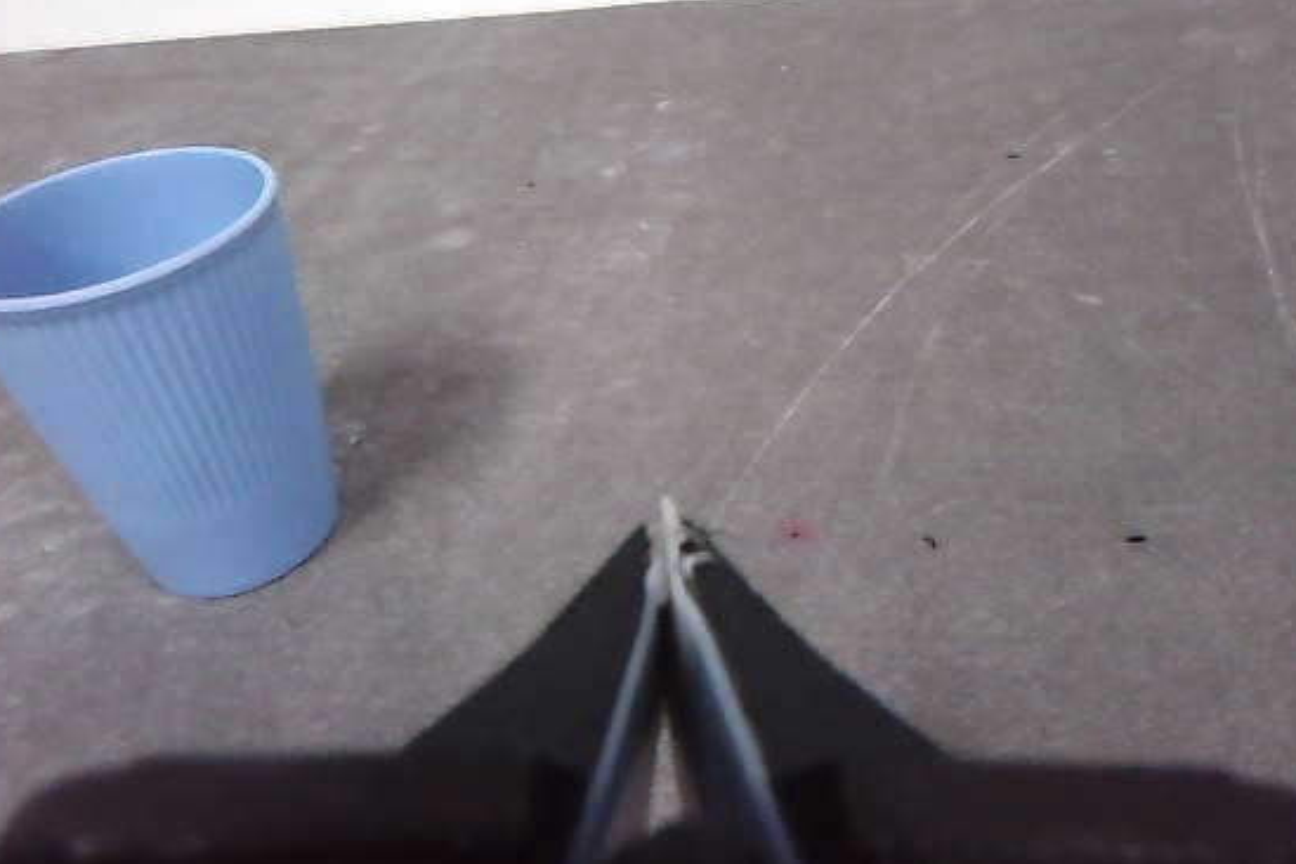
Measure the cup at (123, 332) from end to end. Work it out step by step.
Physical span ≈ 12.4 cm
Opposite edges: (88, 165), (177, 590)
Apparent span = √((177 - 88)² + (590 - 165)²) = 434 px
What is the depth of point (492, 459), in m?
0.343
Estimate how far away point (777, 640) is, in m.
0.098
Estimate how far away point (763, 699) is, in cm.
8.7
